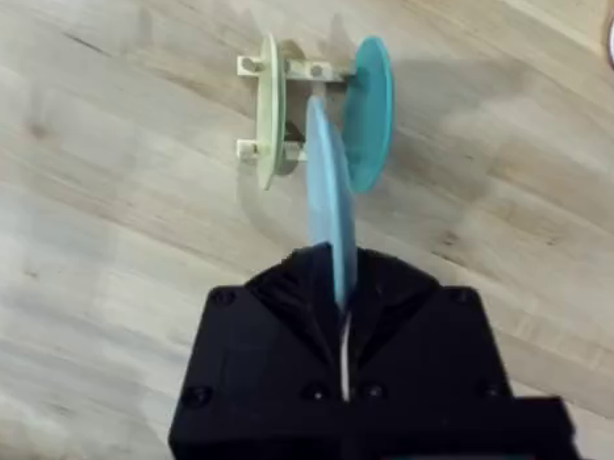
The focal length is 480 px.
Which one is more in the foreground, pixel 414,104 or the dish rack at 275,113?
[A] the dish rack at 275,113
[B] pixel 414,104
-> [A]
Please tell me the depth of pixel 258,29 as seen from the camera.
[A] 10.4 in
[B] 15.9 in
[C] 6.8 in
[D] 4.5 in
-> [B]
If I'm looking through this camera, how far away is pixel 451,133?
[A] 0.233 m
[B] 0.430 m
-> [B]
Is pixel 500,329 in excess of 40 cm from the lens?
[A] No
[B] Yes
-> [B]
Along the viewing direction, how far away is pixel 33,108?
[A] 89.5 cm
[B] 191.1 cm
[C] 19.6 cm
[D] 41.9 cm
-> [D]
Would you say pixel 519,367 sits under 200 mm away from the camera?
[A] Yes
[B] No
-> [B]
